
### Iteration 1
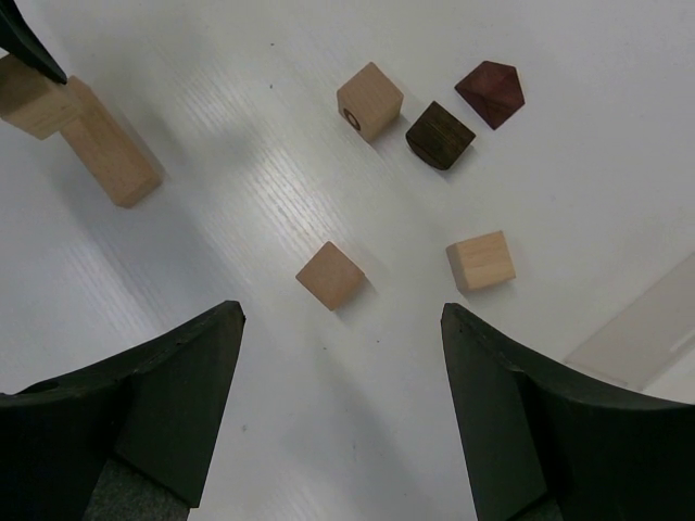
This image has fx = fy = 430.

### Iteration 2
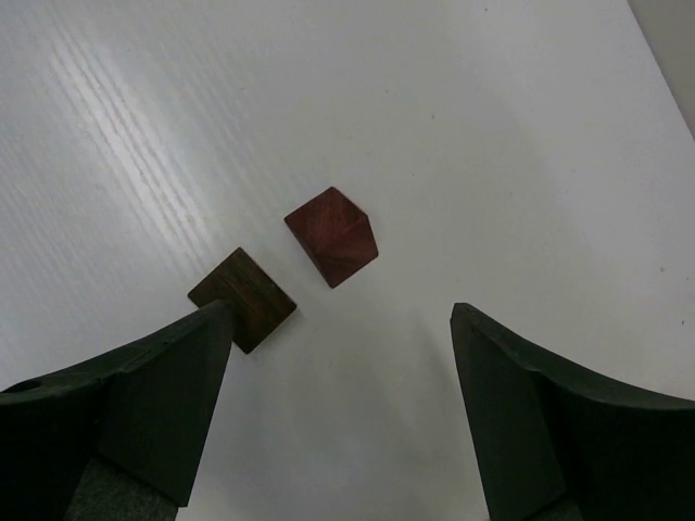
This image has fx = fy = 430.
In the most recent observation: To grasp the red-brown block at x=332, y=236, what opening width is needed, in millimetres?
31

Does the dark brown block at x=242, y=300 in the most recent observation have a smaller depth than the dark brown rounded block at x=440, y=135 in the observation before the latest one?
yes

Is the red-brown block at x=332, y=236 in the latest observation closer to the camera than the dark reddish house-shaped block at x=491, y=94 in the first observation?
yes

